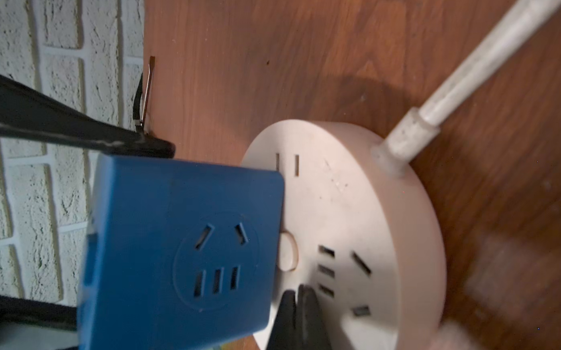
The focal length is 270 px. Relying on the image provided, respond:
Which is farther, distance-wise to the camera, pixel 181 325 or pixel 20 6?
pixel 20 6

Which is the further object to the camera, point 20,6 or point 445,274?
point 20,6

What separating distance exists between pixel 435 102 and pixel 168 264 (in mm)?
90

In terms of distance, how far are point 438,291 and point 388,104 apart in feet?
0.195

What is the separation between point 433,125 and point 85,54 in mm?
645

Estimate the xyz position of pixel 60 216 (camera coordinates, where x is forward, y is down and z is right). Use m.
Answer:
(0.574, 0.073, -0.423)

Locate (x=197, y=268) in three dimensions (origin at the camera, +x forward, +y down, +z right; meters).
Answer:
(0.094, 0.028, -0.027)

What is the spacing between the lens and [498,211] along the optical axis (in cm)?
7.1

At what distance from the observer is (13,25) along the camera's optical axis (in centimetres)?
46.9

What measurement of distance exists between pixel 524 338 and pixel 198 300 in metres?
0.096

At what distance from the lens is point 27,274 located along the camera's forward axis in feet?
1.928

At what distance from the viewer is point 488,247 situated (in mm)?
75

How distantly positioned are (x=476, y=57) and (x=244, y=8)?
0.165 metres

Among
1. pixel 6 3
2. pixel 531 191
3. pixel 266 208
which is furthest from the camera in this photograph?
pixel 6 3

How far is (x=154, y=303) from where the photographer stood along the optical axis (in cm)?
8.7

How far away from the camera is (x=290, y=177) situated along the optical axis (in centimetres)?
10.5

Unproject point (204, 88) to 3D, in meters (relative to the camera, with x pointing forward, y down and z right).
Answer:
(0.253, -0.075, -0.069)

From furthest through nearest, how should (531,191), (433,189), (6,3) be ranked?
(6,3) > (433,189) > (531,191)

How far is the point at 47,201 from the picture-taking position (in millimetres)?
550

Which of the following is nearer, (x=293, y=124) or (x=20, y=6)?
(x=293, y=124)

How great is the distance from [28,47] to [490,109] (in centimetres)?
67.1

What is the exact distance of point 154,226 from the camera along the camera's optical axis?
0.282 feet

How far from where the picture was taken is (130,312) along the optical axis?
85 millimetres
